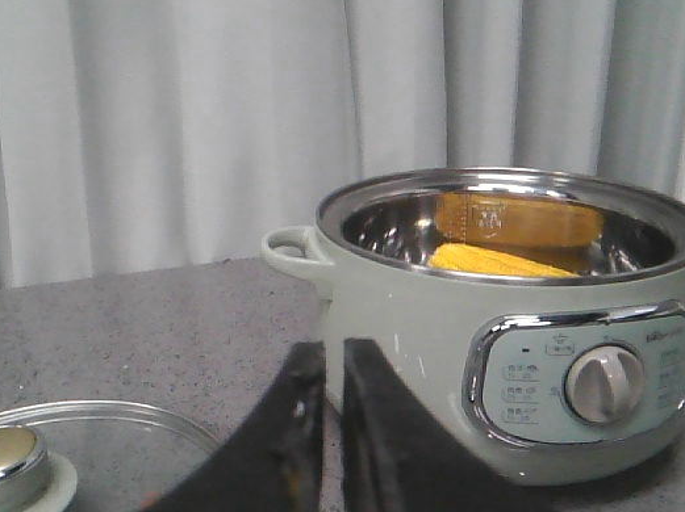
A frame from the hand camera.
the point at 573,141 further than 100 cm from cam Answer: No
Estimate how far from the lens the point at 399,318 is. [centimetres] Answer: Measured from the camera, the point at 399,318 is 34.8 cm away.
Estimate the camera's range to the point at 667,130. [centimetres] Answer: Measured from the camera, the point at 667,130 is 84.2 cm away.
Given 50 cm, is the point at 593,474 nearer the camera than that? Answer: Yes
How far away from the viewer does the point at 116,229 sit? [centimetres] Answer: The range from the camera to the point at 116,229 is 68.1 cm.
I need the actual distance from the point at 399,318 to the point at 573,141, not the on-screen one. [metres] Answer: The vector from the point at 399,318 to the point at 573,141 has a length of 0.550 m.
